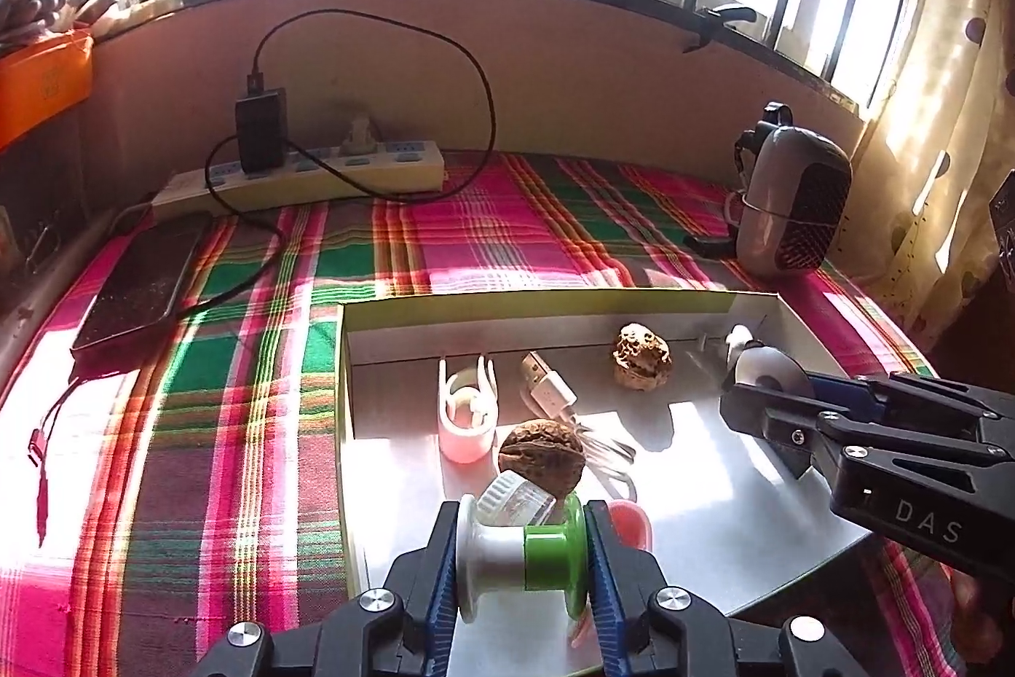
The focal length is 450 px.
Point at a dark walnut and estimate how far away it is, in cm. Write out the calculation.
Pixel: (543, 449)
Edges: (507, 435), (582, 471)
Span in the image = sqrt((582 - 507)^2 + (471 - 435)^2) = 83 px
Actual span: about 2.8 cm
Distance from the camera = focal length * actual span / span in the image = 450 * 2.8 / 83 = 15.2 cm
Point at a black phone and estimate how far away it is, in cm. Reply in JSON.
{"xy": [151, 265], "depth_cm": 21.0}
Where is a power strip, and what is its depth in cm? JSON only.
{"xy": [397, 166], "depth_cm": 31.1}
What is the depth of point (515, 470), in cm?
14.6
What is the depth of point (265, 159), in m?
0.29
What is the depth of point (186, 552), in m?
0.12
